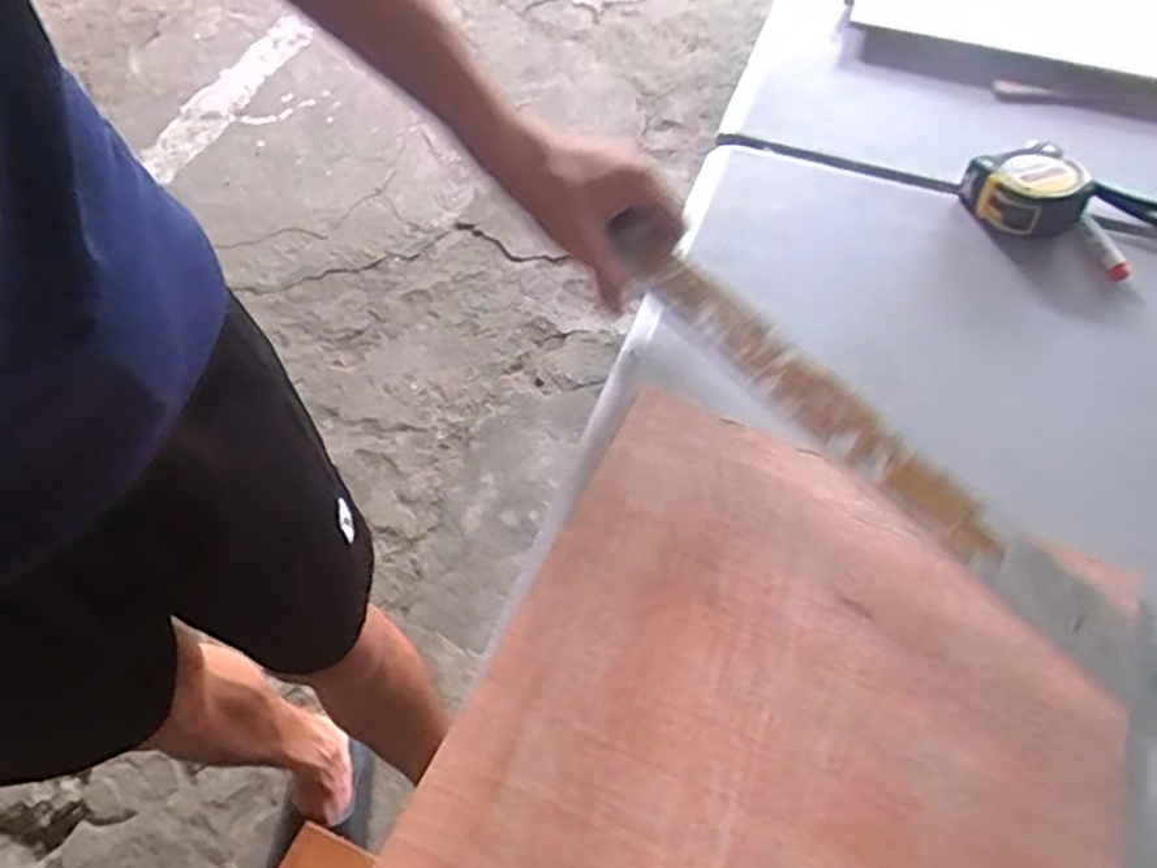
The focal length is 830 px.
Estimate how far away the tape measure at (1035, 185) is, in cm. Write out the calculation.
Endpoints: (958, 188), (1096, 188)
Physical size ~ 9.5 cm
Size in the image = 1096 - 958 = 138 px
Distance = focal length * physical size / size in the image = 830 * 9.5 / 138 = 57.1 cm
